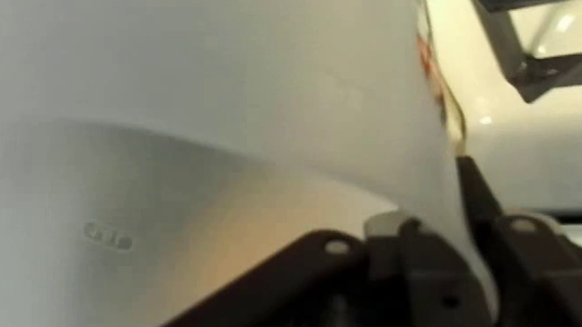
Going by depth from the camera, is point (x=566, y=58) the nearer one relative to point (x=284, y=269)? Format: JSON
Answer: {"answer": false}
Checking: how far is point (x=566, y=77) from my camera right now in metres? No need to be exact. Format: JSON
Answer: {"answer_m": 0.42}
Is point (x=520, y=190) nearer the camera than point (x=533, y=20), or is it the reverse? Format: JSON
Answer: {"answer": "point (x=533, y=20)"}
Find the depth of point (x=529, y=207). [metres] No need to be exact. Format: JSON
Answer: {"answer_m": 0.49}
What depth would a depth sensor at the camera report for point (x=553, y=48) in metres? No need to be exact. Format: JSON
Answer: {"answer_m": 0.42}
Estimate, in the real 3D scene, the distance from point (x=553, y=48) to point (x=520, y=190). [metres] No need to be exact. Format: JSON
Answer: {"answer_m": 0.12}
